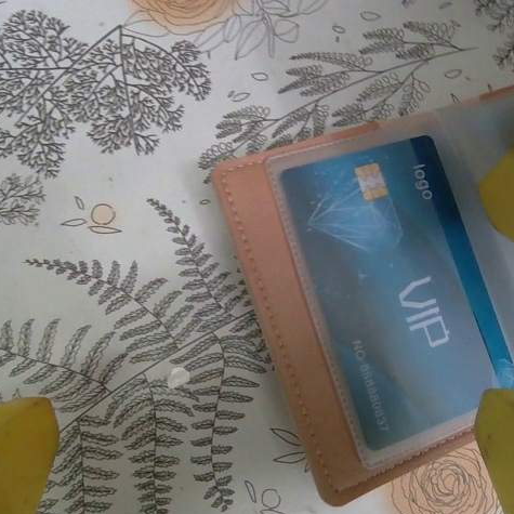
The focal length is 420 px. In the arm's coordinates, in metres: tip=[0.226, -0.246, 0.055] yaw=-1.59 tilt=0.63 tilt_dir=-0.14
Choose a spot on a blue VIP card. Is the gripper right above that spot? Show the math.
Blue VIP card: pixel (384, 314)
Spot straight below the gripper: (254, 390)
Error right in the picture ≈ 0.039 m
Error up in the picture ≈ 0.023 m
Picture right, in the arm's axes = (cos(yaw), sin(yaw)) = (cos(-1.59), sin(-1.59)) = (-0.019, -1.000)
Picture up, in the arm's axes = (-sin(yaw), cos(yaw)) = (1.000, -0.019)
Move = error right · picture right + error up · picture up = 0.039 · (-0.019, -1.000) + 0.023 · (1.000, -0.019) = (0.022, -0.039) m
New position = tip + move = (0.226, -0.246) + (0.022, -0.039) = (0.248, -0.285) m
Length of the move = √(0.022² + (-0.039)²) = 0.045 m
Lined up (within 0.02 m)? 0.045 ≥ 0.02, so no
